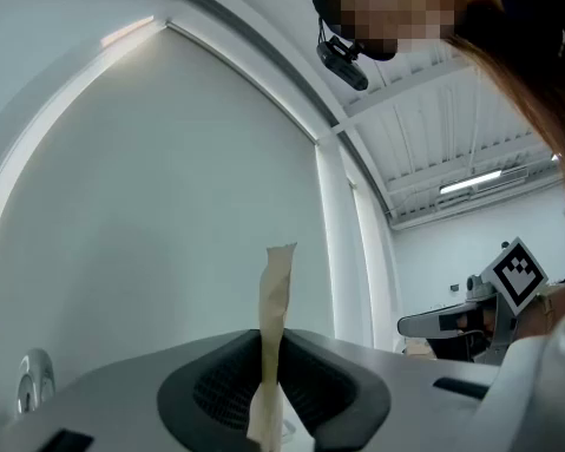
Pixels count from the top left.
Query: Could you work out the distance between the spot at pixel <182, 282> and the spot at pixel <381, 214>? Answer in millimeters. Reply in plain English.
Result: Around 3487mm, point to point.
Query: Could you work out the distance between the spot at pixel <405, 156> and the spot at pixel <365, 332>? Answer in millimeters. Reply in plain English.
Result: Around 2672mm, point to point.
Query: Could you work out the distance between the spot at pixel <365, 128> and the spot at pixel <178, 149>? Answer in millimeters. Reply in plain English.
Result: Around 2273mm, point to point.
